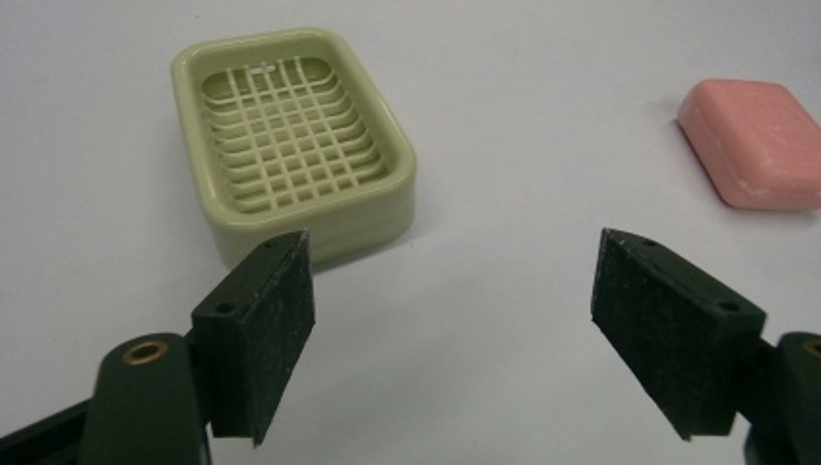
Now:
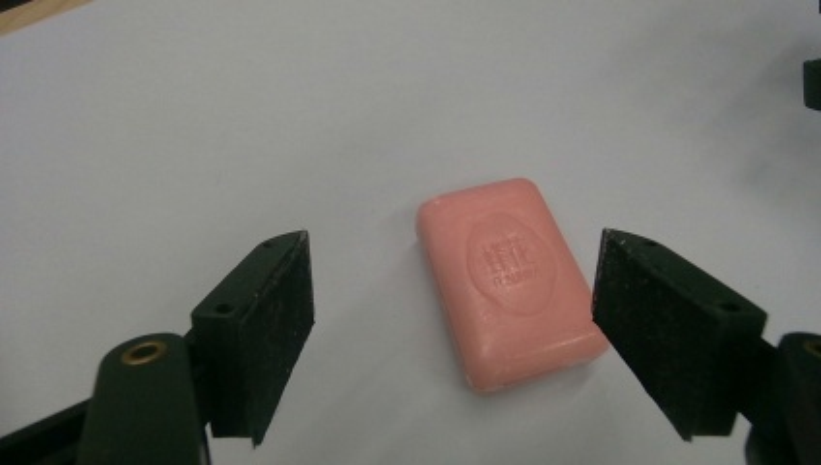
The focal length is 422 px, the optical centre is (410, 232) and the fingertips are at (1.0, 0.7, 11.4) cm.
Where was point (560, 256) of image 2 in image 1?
[817, 128]
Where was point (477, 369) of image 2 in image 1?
[756, 172]
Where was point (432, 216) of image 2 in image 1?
[713, 87]
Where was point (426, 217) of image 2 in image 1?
[707, 88]
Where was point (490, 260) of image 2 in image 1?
[764, 118]
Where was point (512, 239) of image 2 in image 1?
[778, 111]
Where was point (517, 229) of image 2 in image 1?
[781, 107]
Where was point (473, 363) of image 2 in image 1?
[753, 169]
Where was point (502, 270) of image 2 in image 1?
[774, 125]
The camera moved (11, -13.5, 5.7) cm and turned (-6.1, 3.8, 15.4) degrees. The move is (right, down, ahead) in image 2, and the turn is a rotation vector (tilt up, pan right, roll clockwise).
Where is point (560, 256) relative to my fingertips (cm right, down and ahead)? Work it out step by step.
Match in image 1: (817, 128)
Lens distortion: small
With the camera's turn undone = (817, 128) rotated by (6.1, -3.8, -15.4) degrees = (736, -14)
Parallax in y = -14 - 256 = -270 px
Pixels from centre = -14 - 232 = -246 px
Depth = (focal length * move down - pixels from centre * move ahead) / parallax = (422 * (-13.5) - (-246) * 5.7) / (-270) = (-5697 - (-1402.2)) / (-270) = -4294.8 / (-270) = 15.9 cm
Right of the camera = (x - centre x) * depth / focal length = (560 - 410) * 15.9 / 422 = 5.7 cm
Down from the camera = (y - centre y) * depth / focal length = (256 - 232) * 15.9 / 422 = 0.9 cm
Offset = (right, down, depth) - fingertips = (5.7, 0.9, 15.9) - (1.0, 0.7, 11.4) = (4.7, 0.2, 4.5) cm
Is that point where the fingertips would close? no
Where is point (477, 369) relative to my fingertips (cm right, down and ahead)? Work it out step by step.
Match in image 1: (756, 172)
Lens distortion: small
With the camera's turn undone = (756, 172) rotated by (6.1, -3.8, -15.4) degrees = (689, 44)
Parallax in y = 44 - 369 = -325 px
Pixels from centre = 44 - 232 = -188 px
Depth = (focal length * move down - pixels from centre * move ahead) / parallax = (422 * (-13.5) - (-188) * 5.7) / (-325) = (-5697 - (-1071.6)) / (-325) = -4625.4 / (-325) = 14.2 cm
Right of the camera = (x - centre x) * depth / focal length = (477 - 410) * 14.2 / 422 = 2.3 cm
Down from the camera = (y - centre y) * depth / focal length = (369 - 232) * 14.2 / 422 = 4.6 cm
Offset = (right, down, depth) - fingertips = (2.3, 4.6, 14.2) - (1.0, 0.7, 11.4) = (1.3, 3.9, 2.8) cm
Is that point where the fingertips would close? no
